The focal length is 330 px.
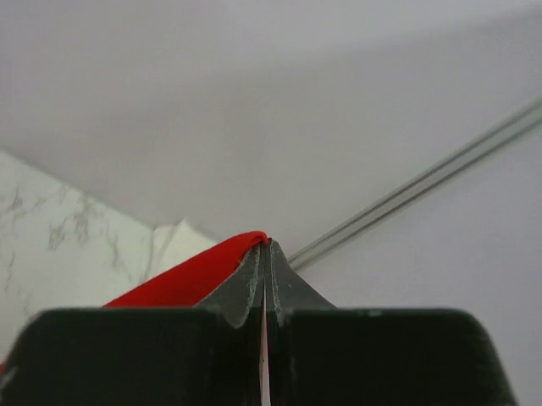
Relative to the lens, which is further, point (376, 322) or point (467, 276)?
point (467, 276)

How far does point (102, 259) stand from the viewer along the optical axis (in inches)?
23.23

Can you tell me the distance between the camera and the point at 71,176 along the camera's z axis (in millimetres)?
612

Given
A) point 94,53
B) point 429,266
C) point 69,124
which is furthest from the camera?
point 69,124

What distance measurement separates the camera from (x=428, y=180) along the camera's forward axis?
0.566 metres

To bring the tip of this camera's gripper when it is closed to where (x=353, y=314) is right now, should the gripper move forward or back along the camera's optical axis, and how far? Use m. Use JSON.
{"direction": "back", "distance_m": 0.115}

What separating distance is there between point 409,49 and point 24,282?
649 mm

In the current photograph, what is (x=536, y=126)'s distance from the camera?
0.482 meters

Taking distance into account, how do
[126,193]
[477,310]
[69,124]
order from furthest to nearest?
[126,193]
[69,124]
[477,310]

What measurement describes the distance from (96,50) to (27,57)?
0.345ft

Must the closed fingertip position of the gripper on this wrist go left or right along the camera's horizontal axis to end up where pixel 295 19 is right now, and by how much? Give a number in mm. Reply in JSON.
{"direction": "right", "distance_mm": 37}

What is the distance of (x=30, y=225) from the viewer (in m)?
0.538

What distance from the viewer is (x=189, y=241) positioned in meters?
0.659

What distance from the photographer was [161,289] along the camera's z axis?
154mm

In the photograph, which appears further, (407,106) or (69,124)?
(69,124)

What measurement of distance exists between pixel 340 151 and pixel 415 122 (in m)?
0.124

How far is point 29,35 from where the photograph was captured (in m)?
0.448

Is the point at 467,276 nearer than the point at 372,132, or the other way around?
the point at 467,276

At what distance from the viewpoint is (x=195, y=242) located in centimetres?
66.7

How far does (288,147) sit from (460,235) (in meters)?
0.299

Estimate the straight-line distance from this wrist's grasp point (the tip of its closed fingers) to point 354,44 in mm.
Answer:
397

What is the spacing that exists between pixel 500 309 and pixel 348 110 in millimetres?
340

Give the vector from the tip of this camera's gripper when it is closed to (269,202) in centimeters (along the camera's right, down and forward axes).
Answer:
(0.3, -2.3, 49.2)

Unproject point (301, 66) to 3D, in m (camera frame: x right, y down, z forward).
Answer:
(0.045, -0.195, 0.467)

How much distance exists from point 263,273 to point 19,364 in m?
0.076

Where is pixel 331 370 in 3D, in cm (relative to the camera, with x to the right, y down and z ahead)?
(0.6, 1.5, 3.0)

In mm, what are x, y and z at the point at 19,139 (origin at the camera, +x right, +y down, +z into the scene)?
(-428, -111, 561)
